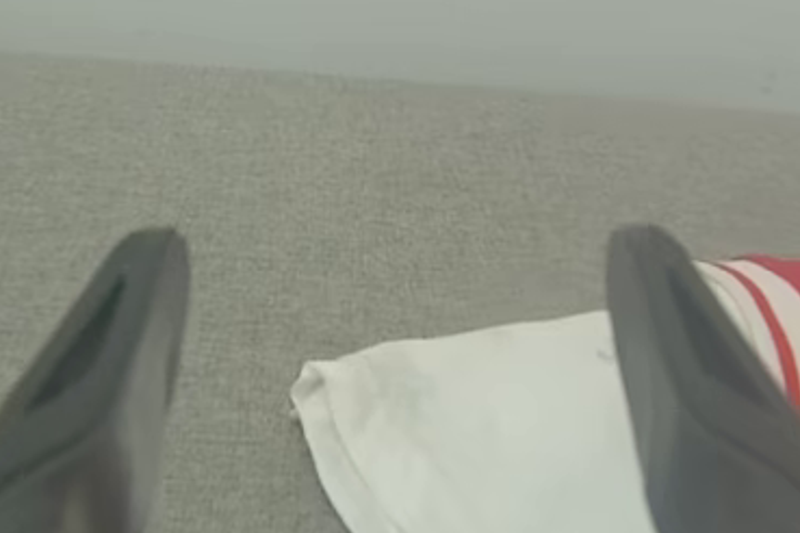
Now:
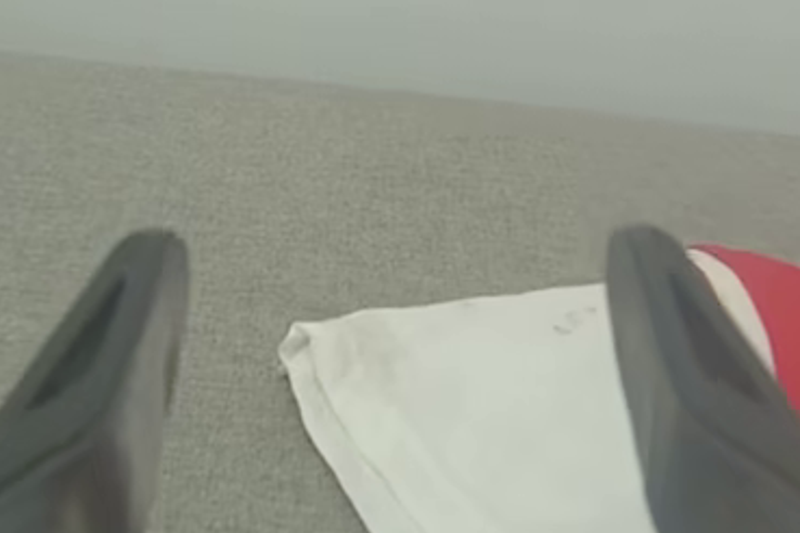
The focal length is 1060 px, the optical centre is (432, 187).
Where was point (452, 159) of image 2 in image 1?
[468, 159]
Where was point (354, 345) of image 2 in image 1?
[374, 384]
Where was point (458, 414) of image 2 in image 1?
[494, 466]
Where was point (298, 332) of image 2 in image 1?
[310, 372]
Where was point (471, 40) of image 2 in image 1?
[478, 21]
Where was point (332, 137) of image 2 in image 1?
[338, 139]
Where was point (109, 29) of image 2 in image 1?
[94, 19]
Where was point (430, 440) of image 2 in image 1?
[464, 499]
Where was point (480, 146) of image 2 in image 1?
[497, 143]
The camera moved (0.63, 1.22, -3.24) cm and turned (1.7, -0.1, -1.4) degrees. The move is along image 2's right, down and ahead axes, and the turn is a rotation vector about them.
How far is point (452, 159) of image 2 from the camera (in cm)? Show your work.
Same point in image 1: (468, 159)
Lens distortion: small
Corrected for the turn = (468, 159) rotated by (-1.7, 0.1, 1.4) degrees = (470, 191)
Disparity in y = 191 - 159 = 32 px
Pixels from centre = 191 - 187 = 4 px
Depth = (focal length * move down - pixels from centre * move ahead) / disparity = (1060 * 1.22 - 4 * (-3.24)) / 32 = (1293.2 - (-12.96)) / 32 = 1306.16 / 32 = 40.8 cm
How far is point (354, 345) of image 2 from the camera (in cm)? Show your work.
Same point in image 1: (374, 384)
Lens distortion: small
Corrected for the turn = (374, 384) rotated by (-1.7, 0.1, 1.4) degrees = (370, 415)
Disparity in y = 415 - 345 = 70 px
Pixels from centre = 415 - 187 = 228 px
Depth = (focal length * move down - pixels from centre * move ahead) / disparity = (1060 * 1.22 - 228 * (-3.24)) / 70 = (1293.2 - (-738.72)) / 70 = 2031.92 / 70 = 29.0 cm
